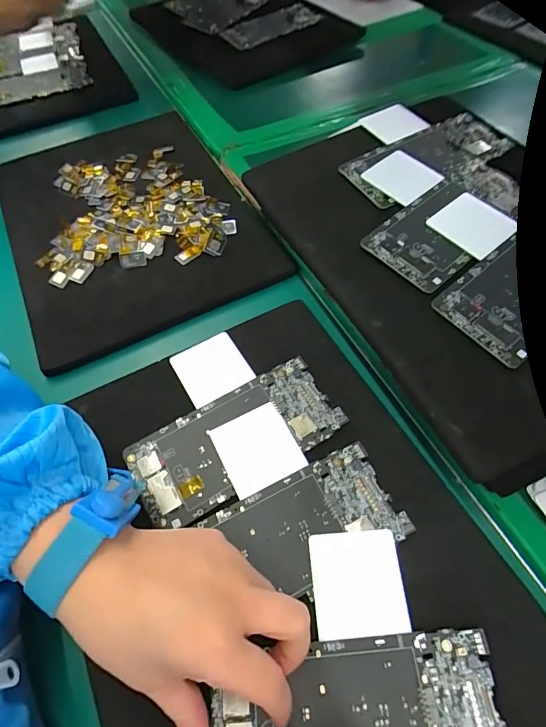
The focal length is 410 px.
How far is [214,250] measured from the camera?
1.354 ft

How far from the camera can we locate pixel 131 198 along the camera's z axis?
46.4 centimetres

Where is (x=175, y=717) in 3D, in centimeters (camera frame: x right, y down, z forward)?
(-4.9, 17.9, 20.7)

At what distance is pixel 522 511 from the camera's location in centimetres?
27.2

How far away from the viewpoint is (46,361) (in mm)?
355

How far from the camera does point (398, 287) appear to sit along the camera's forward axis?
31.6cm

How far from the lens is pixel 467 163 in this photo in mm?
374

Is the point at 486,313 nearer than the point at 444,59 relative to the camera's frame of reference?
Yes

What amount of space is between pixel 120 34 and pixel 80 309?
2.163 ft

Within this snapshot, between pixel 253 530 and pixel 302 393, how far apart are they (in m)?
0.108

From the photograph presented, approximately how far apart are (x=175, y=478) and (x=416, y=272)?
236 mm

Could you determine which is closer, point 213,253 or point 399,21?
point 213,253

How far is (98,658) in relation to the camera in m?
0.195

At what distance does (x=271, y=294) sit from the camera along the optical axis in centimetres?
40.2

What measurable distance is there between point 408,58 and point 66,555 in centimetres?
79.9

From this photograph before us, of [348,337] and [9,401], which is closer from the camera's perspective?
[9,401]

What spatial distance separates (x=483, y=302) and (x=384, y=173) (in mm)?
155

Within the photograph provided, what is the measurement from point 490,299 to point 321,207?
0.167 m

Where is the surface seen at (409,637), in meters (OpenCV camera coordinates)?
(0.079, 0.159, 0.238)

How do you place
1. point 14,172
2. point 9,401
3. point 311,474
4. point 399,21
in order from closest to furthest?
point 9,401 → point 311,474 → point 14,172 → point 399,21

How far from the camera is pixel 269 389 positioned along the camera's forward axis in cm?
32.6

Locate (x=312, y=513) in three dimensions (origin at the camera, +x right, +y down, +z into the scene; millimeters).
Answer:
(27, 101, 275)

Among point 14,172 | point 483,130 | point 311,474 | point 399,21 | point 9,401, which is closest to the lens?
point 9,401
